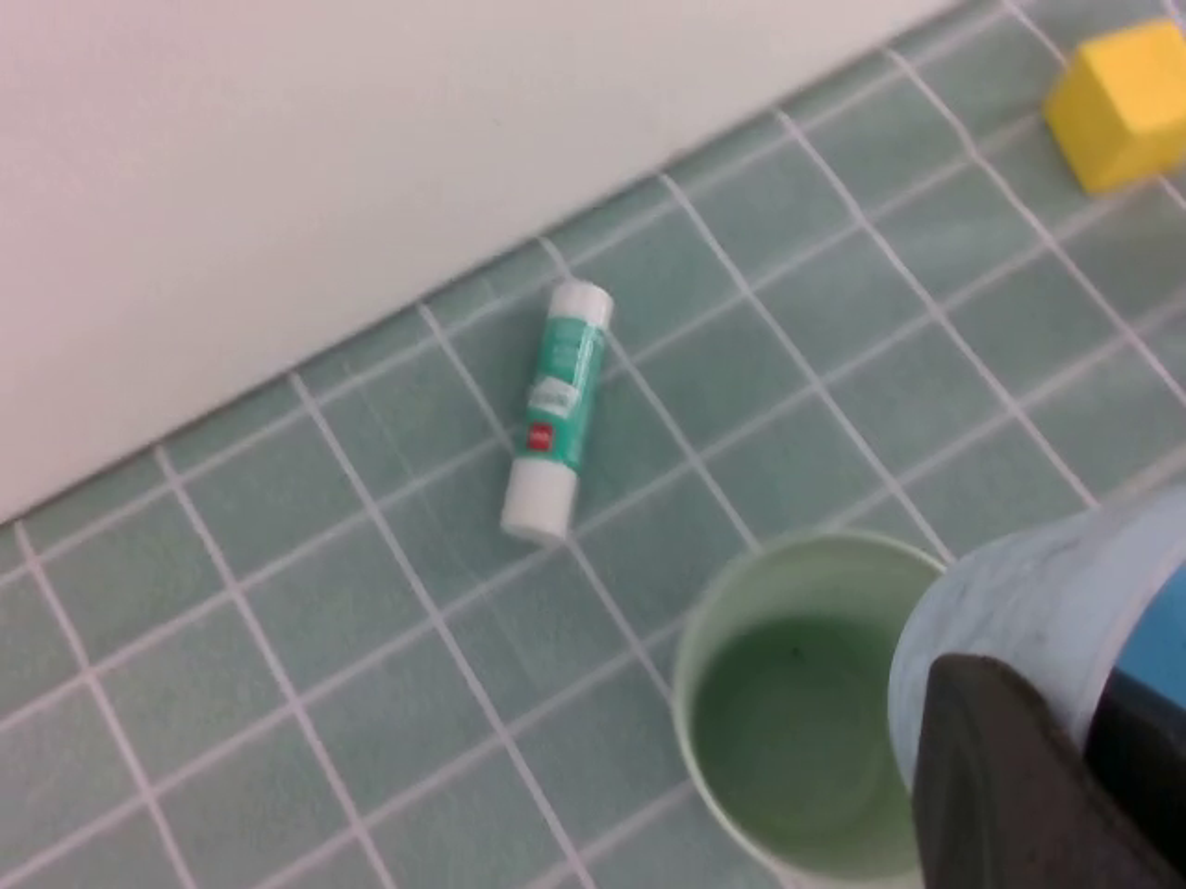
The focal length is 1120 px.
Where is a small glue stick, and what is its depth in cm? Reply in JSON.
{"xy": [542, 489], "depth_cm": 34.3}
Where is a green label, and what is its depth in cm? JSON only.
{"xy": [566, 369], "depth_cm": 35.4}
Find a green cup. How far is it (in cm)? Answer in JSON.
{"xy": [788, 643], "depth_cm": 33.1}
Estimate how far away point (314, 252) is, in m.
0.347
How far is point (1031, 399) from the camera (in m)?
0.366
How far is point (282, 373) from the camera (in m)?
0.373
